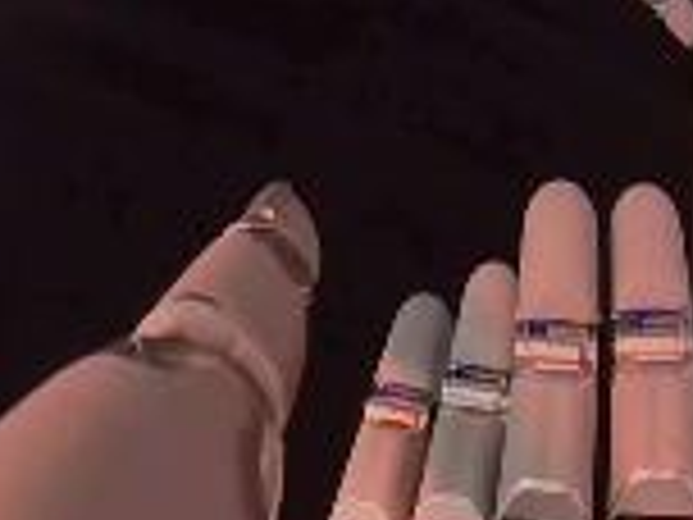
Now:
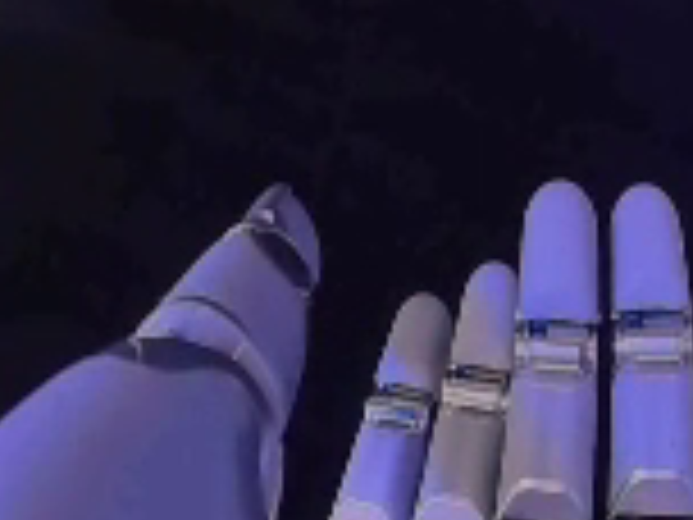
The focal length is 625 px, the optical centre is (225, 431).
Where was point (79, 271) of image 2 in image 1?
[49, 321]
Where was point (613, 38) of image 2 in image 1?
[585, 116]
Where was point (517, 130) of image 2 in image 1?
[486, 204]
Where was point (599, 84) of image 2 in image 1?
[569, 161]
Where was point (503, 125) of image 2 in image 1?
[473, 199]
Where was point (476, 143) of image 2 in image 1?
[445, 216]
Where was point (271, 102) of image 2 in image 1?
[245, 164]
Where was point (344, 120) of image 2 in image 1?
[316, 187]
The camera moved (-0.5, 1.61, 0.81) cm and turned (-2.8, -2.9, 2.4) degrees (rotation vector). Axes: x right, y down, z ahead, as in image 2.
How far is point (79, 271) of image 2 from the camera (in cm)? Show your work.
Match in image 1: (49, 321)
Lens distortion: too large to triangulate
Estimated depth ≈ 63.7 cm
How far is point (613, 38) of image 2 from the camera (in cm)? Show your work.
Match in image 1: (585, 116)
Lens distortion: too large to triangulate
Estimated depth ≈ 56.6 cm
